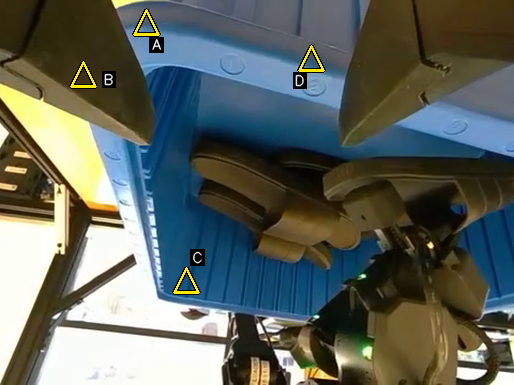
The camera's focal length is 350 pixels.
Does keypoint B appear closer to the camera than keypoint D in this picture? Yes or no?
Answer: Yes.
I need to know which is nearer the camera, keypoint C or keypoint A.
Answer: Keypoint A.
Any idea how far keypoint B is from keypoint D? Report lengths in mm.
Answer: Around 78 mm.
